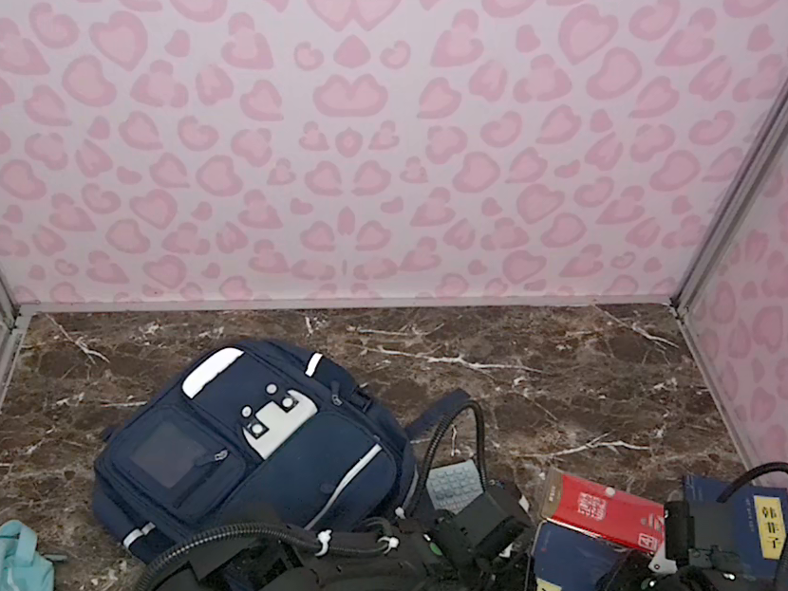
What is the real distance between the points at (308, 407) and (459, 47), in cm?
52.3
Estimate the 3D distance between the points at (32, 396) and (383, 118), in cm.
68.1
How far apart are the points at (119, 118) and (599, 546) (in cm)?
88.2
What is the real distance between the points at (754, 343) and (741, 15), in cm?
47.9
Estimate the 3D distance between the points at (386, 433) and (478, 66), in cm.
51.5
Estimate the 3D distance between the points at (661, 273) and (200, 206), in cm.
79.5
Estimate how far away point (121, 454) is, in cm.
97.4
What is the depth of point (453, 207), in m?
1.13
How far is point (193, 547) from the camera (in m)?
0.48
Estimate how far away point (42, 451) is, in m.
1.05
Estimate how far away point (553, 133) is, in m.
1.02
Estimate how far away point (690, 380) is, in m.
1.12
